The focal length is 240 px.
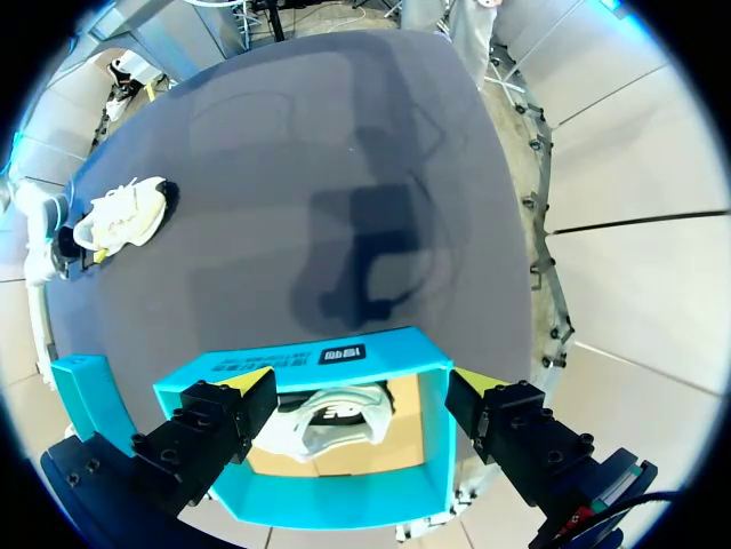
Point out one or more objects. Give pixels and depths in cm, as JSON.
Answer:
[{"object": "table", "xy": [251, 217], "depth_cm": 33.9}]

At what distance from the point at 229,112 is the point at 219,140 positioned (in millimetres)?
65

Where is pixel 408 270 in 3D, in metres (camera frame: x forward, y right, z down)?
(0.354, 0.066, -0.014)

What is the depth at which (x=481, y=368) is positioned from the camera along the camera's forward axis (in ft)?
1.206

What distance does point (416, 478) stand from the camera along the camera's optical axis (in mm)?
331

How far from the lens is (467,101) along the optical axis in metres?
0.345

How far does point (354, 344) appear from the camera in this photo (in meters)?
0.315

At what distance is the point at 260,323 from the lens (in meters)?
0.347

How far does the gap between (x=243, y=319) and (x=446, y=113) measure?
49.7cm

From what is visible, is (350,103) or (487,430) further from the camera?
(350,103)

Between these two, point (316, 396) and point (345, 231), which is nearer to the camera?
point (316, 396)

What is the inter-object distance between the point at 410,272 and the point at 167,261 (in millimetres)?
430

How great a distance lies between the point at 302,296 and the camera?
348 millimetres

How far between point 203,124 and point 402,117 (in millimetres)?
383

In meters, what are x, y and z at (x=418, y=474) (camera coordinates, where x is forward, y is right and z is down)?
(0.342, 0.104, 0.370)

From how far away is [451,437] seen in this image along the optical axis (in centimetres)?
22.3

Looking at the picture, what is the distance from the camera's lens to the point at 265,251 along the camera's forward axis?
0.343 metres

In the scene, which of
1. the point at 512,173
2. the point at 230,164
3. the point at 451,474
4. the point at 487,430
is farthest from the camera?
the point at 512,173
